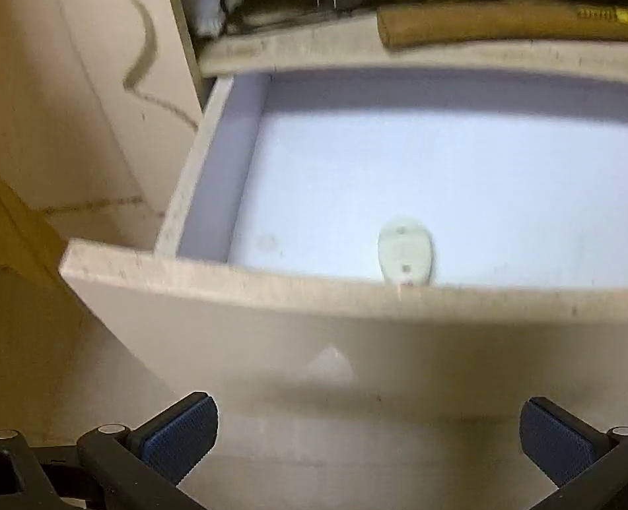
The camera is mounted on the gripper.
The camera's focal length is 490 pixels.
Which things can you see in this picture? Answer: I can see an open drawer, a small pale oval object inside it, a brown wooden-looking bar above it, and two dark gripper fingers with blue pads.
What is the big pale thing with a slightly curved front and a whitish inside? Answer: It is an open drawer.
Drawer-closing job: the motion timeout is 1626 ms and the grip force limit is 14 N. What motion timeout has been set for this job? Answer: The motion timeout is set to 1626 ms.
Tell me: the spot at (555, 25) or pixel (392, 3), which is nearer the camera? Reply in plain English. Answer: The spot at (555, 25) is in front.
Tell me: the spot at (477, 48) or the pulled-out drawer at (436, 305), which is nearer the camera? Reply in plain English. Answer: The pulled-out drawer sits closer.
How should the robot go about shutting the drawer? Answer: Push its front gently and evenly.
